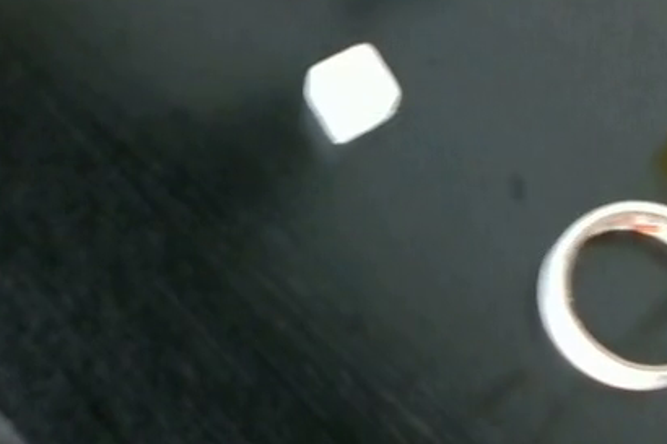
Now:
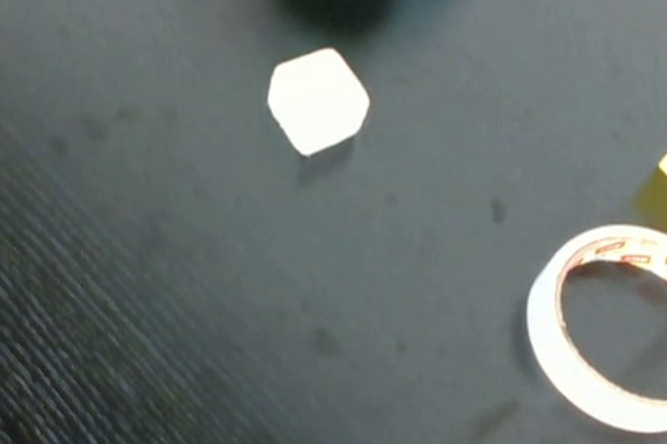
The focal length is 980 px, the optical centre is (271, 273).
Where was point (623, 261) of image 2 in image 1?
[635, 229]
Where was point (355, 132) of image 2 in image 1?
[386, 119]
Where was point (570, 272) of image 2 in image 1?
[582, 244]
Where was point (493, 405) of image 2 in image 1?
[506, 373]
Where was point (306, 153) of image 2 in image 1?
[342, 141]
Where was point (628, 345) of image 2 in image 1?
[633, 311]
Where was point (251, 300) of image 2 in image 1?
[292, 286]
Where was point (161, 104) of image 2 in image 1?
[208, 103]
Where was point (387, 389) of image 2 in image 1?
[412, 362]
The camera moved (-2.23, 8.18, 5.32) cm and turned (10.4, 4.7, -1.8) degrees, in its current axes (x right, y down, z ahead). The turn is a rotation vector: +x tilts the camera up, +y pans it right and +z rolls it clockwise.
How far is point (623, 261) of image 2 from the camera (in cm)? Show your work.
Match in image 1: (635, 229)
Lens distortion: small
Corrected for the turn = (635, 229) rotated by (-10.4, -4.7, 1.8) degrees = (547, 417)
Parallax in y = 417 - 261 = 156 px
Pixels from centre = 417 - 273 = 144 px
Depth = (focal length · move down - pixels from centre · move ahead) / parallax = (980 · 8.18 - 144 · 5.32) / 156 = (8016.4 - 766.08) / 156 = 7250.32 / 156 = 46.5 cm
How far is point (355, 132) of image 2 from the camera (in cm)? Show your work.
Match in image 1: (386, 119)
Lens distortion: small
Corrected for the turn = (386, 119) rotated by (-10.4, -4.7, 1.8) degrees = (306, 301)
Parallax in y = 301 - 132 = 169 px
Pixels from centre = 301 - 273 = 28 px
Depth = (focal length · move down - pixels from centre · move ahead) / parallax = (980 · 8.18 - 28 · 5.32) / 169 = (8016.4 - 148.96) / 169 = 7867.44 / 169 = 46.6 cm
